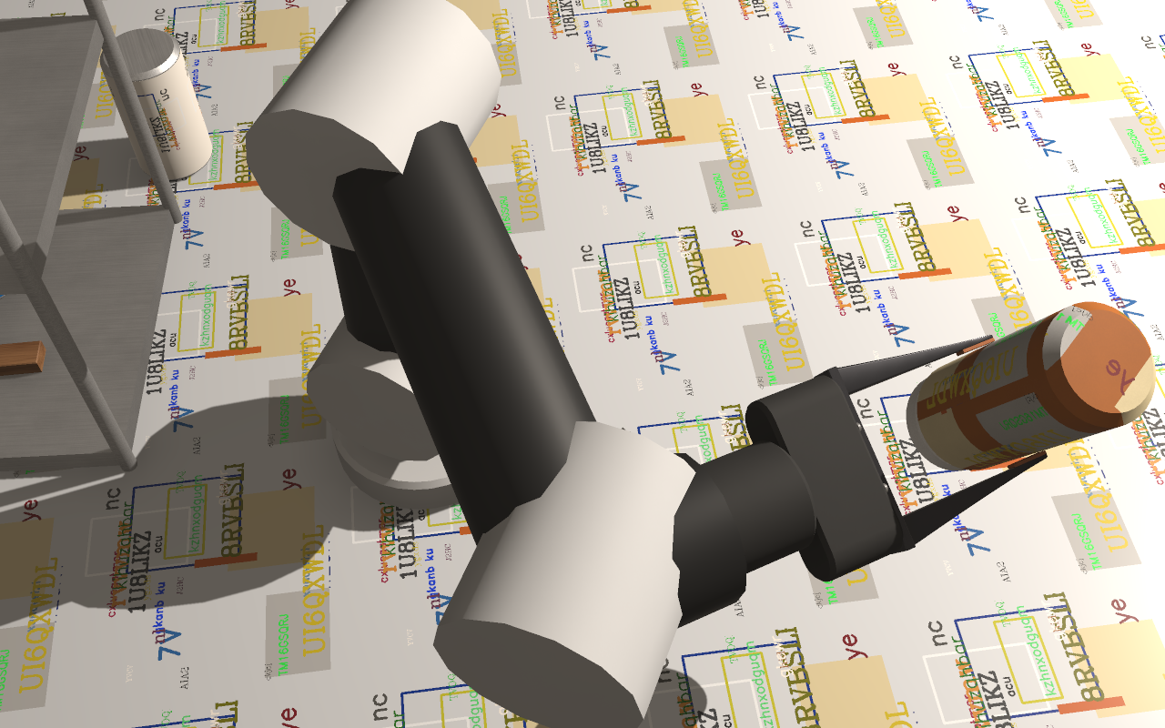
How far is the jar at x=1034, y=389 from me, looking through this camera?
About 668 mm
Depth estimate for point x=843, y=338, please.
About 1058 mm
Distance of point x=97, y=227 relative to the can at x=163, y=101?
About 121 mm
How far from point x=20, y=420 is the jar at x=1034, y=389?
About 735 mm
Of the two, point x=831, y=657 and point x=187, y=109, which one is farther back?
Point x=187, y=109
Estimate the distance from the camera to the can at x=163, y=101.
About 1108 mm
